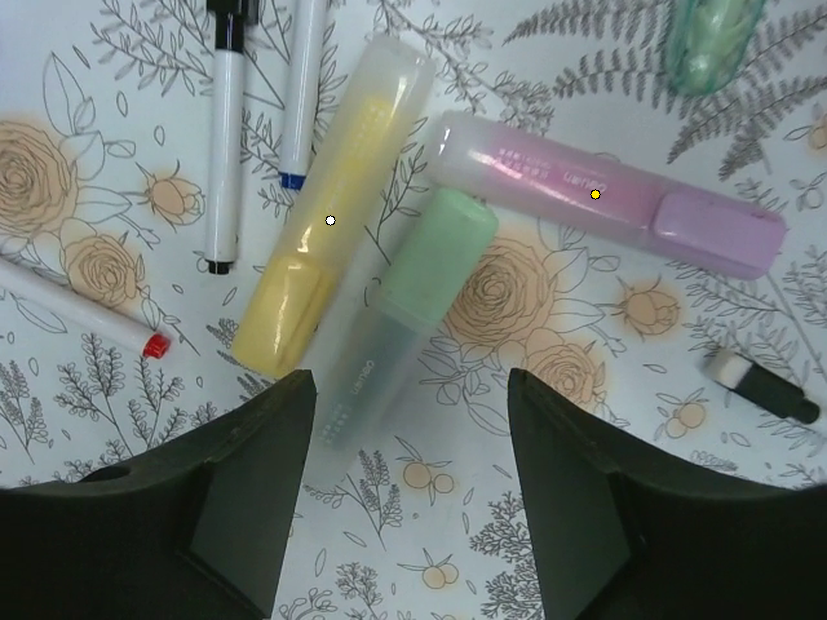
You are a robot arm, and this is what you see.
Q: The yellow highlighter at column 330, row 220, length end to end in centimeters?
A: 11.7 cm.
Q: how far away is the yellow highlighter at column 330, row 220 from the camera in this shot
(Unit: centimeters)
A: Approximately 16.4 cm.
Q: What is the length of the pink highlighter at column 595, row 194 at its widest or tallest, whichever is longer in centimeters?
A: Somewhere around 11.5 cm.
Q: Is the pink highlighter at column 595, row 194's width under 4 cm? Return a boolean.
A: True
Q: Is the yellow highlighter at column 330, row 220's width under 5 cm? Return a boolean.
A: True
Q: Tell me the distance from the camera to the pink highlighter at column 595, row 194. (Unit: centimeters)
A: Maybe 16.2 cm.
